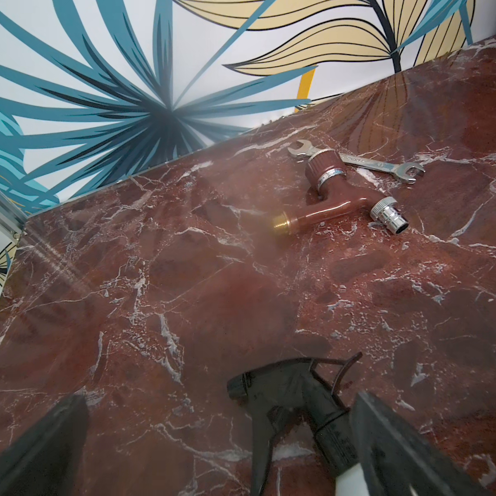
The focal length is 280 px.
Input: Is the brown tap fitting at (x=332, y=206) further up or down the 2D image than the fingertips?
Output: In the 2D image, the brown tap fitting at (x=332, y=206) appears further up.
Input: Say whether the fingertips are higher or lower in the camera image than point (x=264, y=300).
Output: In the camera image, the fingertips appear lower than point (x=264, y=300).
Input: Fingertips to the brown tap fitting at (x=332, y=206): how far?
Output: Around 0.222 m to the brown tap fitting at (x=332, y=206).
